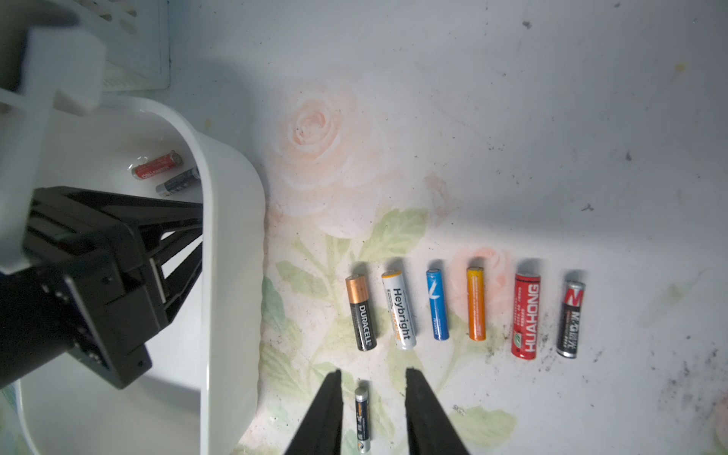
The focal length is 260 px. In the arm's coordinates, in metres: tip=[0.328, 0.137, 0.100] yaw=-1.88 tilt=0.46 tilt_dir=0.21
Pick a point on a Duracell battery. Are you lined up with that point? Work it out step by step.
Duracell battery: at (357, 291)
Where the gripper would land: (394, 308)
Gap right in the image ≈ -0.025 m
Gap up in the image ≈ 0.008 m
Image right, in the arm's axes = (cos(yaw), sin(yaw)) = (cos(-1.88), sin(-1.88)) = (-0.304, -0.953)
Image up, in the arm's axes = (-sin(yaw), cos(yaw)) = (0.953, -0.304)
Move = gap right × image right + gap up × image up = -0.025 × (-0.304, -0.953) + 0.008 × (0.953, -0.304) = (0.015, 0.021) m
Goal = tip + move = (0.328, 0.137) + (0.015, 0.021) = (0.343, 0.158) m
Distance to move = √(0.015² + 0.021²) = 0.026 m
Lined up (within 0.02 m)? 0.026 ≥ 0.02, so no
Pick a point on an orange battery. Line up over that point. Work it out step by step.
Orange battery: at (476, 286)
Where the gripper would land: (394, 308)
Gap right in the image ≈ 0.051 m
Gap up in the image ≈ 0.015 m
Image right, in the arm's axes = (cos(yaw), sin(yaw)) = (cos(-1.88), sin(-1.88)) = (-0.304, -0.953)
Image up, in the arm's axes = (-sin(yaw), cos(yaw)) = (0.953, -0.304)
Move = gap right × image right + gap up × image up = 0.051 × (-0.304, -0.953) + 0.015 × (0.953, -0.304) = (-0.001, -0.053) m
Goal = tip + move = (0.328, 0.137) + (-0.001, -0.053) = (0.327, 0.084) m
Distance to move = √((-0.001)² + (-0.053)²) = 0.053 m
Lined up to begin with (within 0.02 m)? 0.053 ≥ 0.02, so no
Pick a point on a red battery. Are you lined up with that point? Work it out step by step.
Red battery: at (168, 162)
Where the gripper would land: (394, 308)
Gap right in the image ≈ -0.179 m
Gap up in the image ≈ 0.094 m
Image right, in the arm's axes = (cos(yaw), sin(yaw)) = (cos(-1.88), sin(-1.88)) = (-0.304, -0.953)
Image up, in the arm's axes = (-sin(yaw), cos(yaw)) = (0.953, -0.304)
Move = gap right × image right + gap up × image up = -0.179 × (-0.304, -0.953) + 0.094 × (0.953, -0.304) = (0.144, 0.142) m
Goal = tip + move = (0.328, 0.137) + (0.144, 0.142) = (0.472, 0.279) m
Distance to move = √(0.144² + 0.142²) = 0.202 m
Lined up (within 0.02 m)? 0.202 ≥ 0.02, so no
